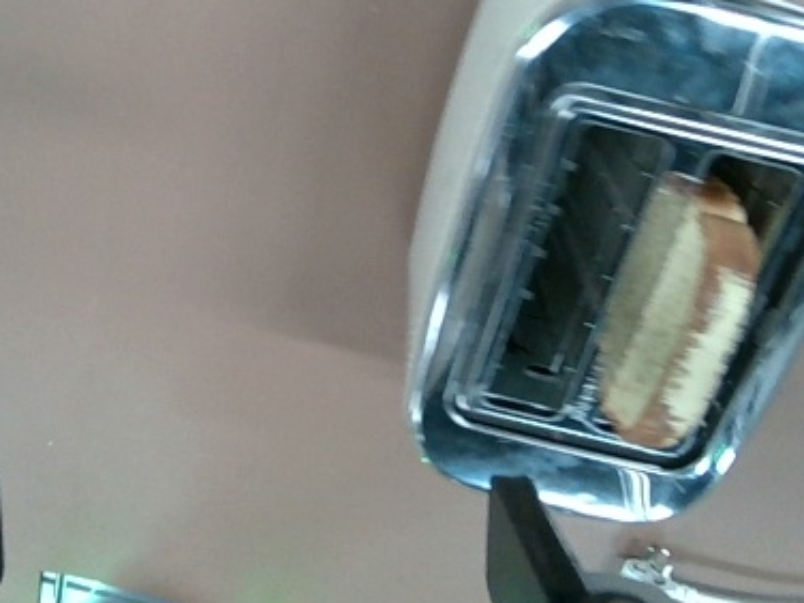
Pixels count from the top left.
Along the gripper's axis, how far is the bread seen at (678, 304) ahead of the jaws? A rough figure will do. 0.15 metres
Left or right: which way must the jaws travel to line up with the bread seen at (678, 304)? right
